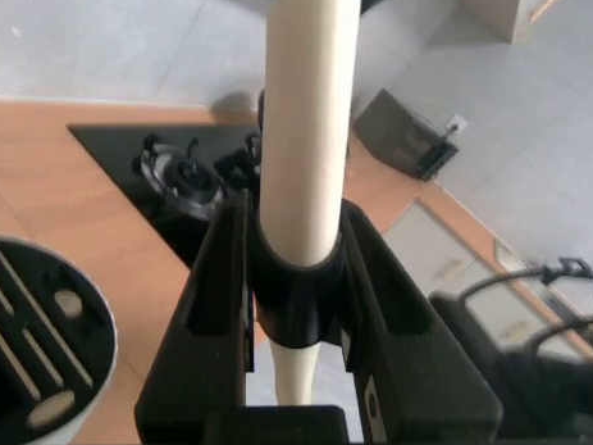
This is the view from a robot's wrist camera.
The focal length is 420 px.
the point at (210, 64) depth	99.7 centimeters
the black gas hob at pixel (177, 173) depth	75.7 centimeters
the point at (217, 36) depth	94.0 centimeters
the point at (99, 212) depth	62.6 centimeters
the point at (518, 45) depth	184.1 centimeters
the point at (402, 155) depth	187.3 centimeters
